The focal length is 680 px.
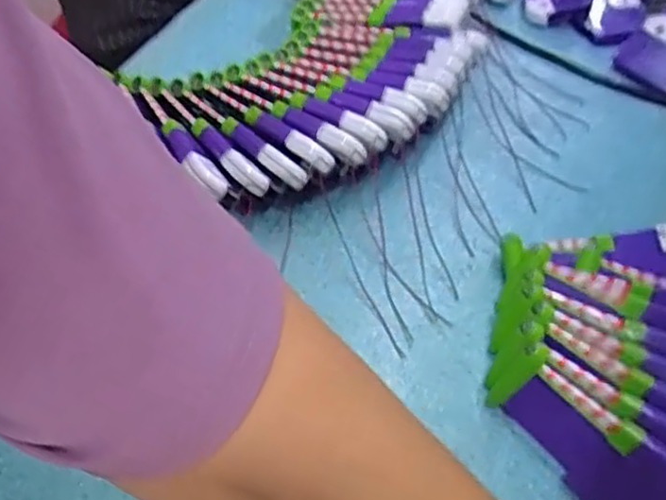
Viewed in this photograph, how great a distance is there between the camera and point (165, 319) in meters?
0.16

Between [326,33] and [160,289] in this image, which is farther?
[326,33]

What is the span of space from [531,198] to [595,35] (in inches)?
9.02

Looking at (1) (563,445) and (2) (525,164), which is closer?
(1) (563,445)

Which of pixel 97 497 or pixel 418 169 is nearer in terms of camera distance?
pixel 97 497

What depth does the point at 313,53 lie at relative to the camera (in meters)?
0.49

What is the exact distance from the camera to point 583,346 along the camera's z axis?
36.0 centimetres

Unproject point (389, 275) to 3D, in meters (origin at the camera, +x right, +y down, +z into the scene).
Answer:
(0.034, 0.016, 0.423)

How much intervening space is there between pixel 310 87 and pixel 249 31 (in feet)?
0.44

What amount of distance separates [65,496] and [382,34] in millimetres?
377

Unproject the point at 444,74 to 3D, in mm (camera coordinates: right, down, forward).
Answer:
(72, -115, 475)

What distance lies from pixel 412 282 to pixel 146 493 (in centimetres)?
25.3

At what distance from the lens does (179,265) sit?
16.2cm

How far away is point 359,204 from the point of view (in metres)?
0.45

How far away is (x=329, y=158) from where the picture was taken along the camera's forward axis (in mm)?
421

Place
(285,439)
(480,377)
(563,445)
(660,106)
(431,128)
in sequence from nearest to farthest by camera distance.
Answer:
1. (285,439)
2. (563,445)
3. (480,377)
4. (431,128)
5. (660,106)

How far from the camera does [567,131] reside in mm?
535

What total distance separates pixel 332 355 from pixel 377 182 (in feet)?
0.90

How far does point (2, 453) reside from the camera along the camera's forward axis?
305 mm

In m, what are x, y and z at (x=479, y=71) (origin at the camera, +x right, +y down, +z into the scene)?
(0.105, -0.129, 0.529)

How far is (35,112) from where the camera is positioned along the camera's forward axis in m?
0.14

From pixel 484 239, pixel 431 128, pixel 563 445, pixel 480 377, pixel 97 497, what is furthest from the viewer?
pixel 431 128

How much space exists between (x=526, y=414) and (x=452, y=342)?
5.8cm
